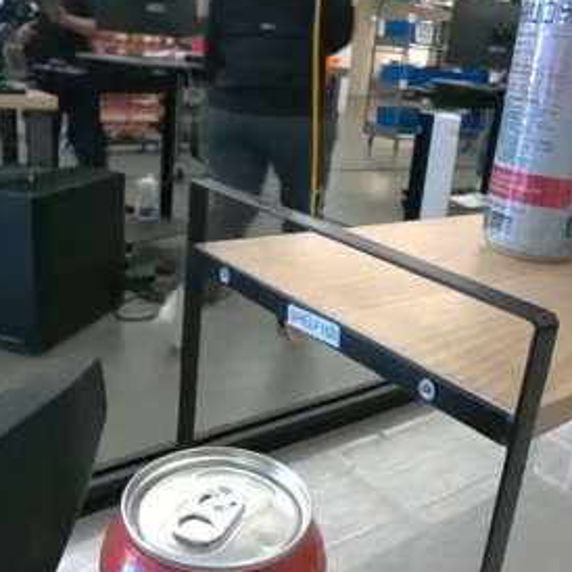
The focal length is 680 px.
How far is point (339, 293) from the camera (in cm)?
29.7
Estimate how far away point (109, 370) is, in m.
2.345
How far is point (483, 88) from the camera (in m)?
4.054
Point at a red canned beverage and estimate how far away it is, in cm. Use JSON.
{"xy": [211, 568], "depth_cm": 17.0}
